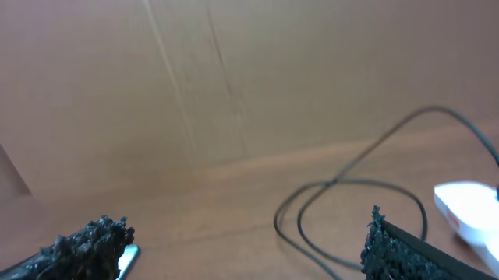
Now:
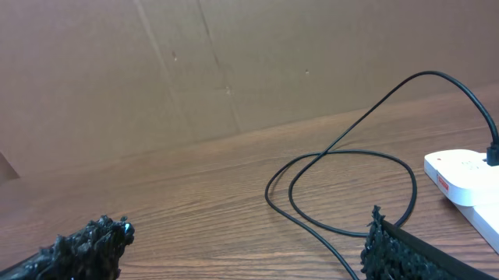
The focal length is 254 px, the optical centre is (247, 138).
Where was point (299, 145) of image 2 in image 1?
[308, 173]
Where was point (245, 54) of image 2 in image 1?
[256, 82]
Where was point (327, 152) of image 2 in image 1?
[337, 181]
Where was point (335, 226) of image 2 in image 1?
[345, 259]
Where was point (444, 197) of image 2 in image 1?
[454, 235]
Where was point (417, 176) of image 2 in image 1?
[427, 210]
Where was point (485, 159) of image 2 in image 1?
[495, 195]
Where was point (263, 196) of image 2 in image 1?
[271, 225]
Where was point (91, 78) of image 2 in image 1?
[107, 101]
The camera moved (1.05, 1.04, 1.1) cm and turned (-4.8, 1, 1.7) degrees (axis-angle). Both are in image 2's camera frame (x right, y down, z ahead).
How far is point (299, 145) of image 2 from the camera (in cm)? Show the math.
In image 1: (308, 173)
Lens distortion: small
Without the rotation = (308, 173) rotated by (4.8, -1, -1.7) degrees = (304, 150)
Shift in x = 304 − 299 = 5 px, too small to triangulate
Estimated depth ≈ 52.1 cm
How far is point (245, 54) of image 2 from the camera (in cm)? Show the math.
In image 1: (256, 82)
Lens distortion: small
Without the rotation = (256, 82) rotated by (4.8, -1, -1.7) degrees = (250, 59)
Shift in x = 250 − 245 = 5 px, too small to triangulate
Estimated depth ≈ 57.7 cm
